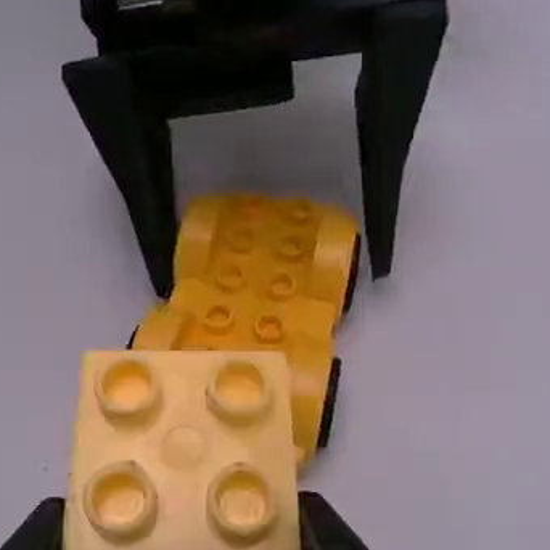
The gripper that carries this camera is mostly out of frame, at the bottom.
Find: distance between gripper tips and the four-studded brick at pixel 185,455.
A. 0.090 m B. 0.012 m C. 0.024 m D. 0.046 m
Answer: B.
